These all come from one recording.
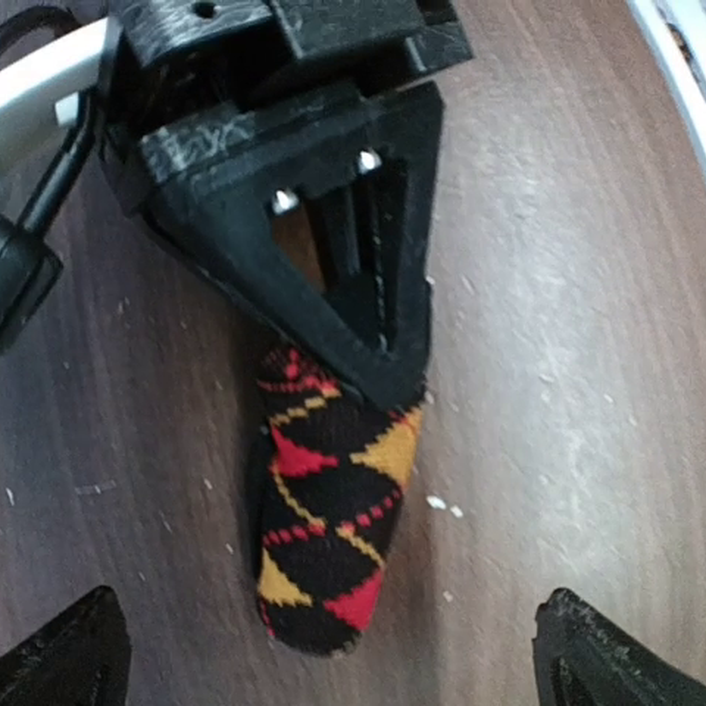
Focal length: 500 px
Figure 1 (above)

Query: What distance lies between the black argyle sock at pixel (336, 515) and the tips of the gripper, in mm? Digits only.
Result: 29
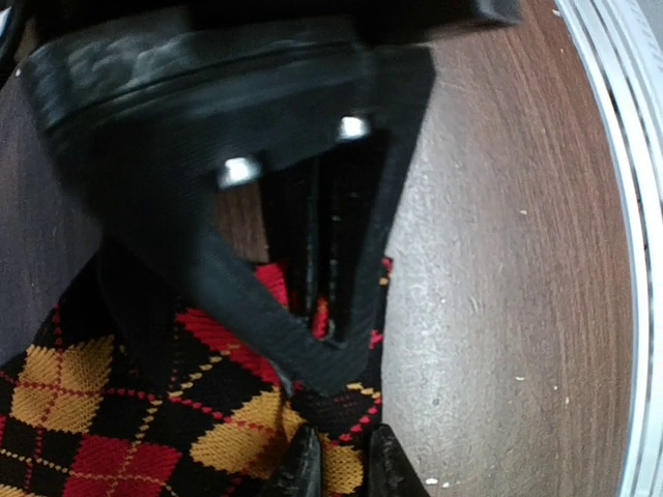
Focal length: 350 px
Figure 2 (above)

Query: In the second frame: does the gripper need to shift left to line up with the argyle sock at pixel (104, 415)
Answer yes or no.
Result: yes
